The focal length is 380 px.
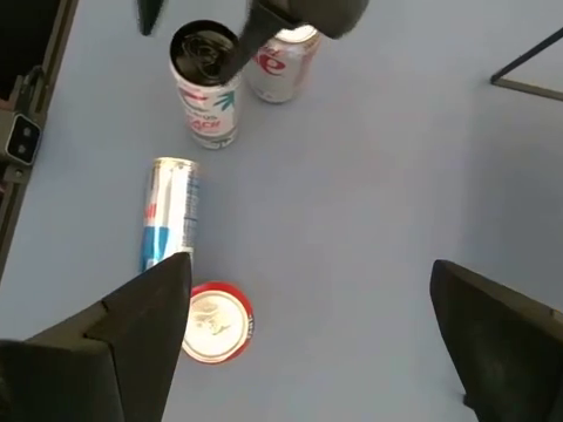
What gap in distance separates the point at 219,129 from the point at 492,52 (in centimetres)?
39.2

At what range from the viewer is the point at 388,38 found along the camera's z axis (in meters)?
0.49

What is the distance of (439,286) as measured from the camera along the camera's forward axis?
0.10 meters

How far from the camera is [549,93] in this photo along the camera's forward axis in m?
0.51

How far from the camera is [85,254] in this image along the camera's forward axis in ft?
1.23

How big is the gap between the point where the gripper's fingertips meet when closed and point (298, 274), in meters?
0.30

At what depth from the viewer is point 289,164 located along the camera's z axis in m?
0.43

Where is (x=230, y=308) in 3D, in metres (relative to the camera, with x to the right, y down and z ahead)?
(-0.037, 0.071, 0.274)

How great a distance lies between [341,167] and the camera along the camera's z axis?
0.44m

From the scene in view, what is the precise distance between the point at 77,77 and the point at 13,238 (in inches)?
7.20

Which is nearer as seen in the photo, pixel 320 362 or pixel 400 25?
pixel 320 362

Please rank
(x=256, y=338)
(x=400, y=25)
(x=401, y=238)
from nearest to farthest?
(x=256, y=338), (x=401, y=238), (x=400, y=25)

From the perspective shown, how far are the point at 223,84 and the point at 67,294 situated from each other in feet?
0.83

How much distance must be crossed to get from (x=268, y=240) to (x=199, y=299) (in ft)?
0.48

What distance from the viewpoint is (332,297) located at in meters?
0.41

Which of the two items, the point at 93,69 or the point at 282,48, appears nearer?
the point at 282,48

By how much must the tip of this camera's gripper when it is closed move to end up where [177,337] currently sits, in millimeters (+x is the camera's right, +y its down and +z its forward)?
(-36, 12, -17)

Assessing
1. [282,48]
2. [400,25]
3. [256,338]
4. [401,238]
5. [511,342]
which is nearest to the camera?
[511,342]

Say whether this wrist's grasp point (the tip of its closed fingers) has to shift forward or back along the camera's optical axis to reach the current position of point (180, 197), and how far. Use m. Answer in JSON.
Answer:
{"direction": "forward", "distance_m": 0.254}

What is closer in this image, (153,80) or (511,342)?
(511,342)

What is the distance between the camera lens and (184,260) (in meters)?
0.10

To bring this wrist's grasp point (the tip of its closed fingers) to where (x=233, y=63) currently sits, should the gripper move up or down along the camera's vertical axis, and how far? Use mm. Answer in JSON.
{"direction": "up", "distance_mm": 123}

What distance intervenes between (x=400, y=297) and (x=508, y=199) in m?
0.19

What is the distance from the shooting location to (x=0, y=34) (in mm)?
458

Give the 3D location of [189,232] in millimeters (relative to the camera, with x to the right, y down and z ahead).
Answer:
(-88, 21, 364)

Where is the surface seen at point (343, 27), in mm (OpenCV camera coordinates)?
(35, -104, 216)

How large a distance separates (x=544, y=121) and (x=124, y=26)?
0.54 metres
